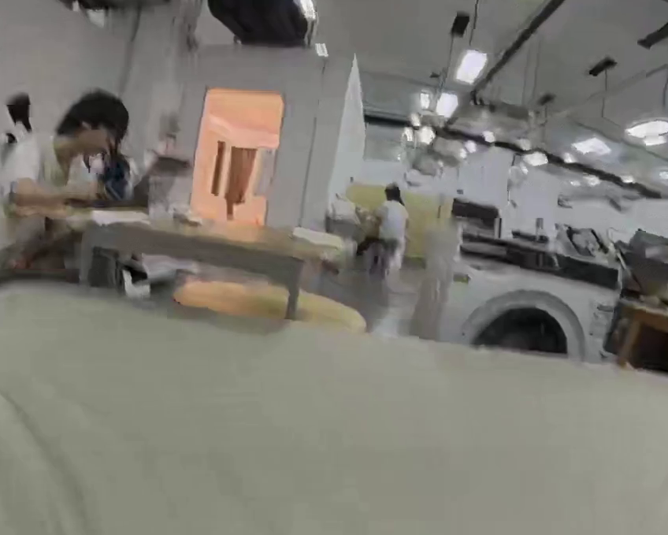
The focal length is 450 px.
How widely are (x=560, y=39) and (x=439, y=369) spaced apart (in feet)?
28.708

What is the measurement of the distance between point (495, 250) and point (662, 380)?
0.634m

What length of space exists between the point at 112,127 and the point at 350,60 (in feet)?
17.361

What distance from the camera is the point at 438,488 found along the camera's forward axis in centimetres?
40.4

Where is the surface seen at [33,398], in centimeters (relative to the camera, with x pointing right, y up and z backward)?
(-36.4, -13.5, -44.8)

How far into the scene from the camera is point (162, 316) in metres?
0.894

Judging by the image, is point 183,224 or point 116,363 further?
point 183,224

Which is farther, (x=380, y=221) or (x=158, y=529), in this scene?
(x=380, y=221)

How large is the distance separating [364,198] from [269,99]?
208.1 cm

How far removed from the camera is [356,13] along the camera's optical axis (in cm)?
750.2

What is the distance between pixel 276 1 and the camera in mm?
4751

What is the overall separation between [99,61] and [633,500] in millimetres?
6596

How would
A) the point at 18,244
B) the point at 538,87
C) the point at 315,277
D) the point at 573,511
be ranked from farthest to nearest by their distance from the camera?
the point at 538,87 → the point at 315,277 → the point at 18,244 → the point at 573,511

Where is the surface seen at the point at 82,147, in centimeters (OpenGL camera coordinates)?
(-88.6, 46.4, -144.0)

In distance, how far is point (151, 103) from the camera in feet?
17.869

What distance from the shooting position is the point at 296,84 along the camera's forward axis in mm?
6072

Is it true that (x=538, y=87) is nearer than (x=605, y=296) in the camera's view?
No

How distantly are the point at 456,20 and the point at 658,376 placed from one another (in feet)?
26.083

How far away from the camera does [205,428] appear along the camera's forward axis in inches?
18.16

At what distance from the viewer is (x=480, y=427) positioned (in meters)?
0.567

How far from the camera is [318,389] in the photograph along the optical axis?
632 millimetres

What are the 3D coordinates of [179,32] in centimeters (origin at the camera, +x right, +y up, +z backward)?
(-211.2, 332.0, -559.3)

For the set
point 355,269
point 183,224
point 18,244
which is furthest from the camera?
point 355,269
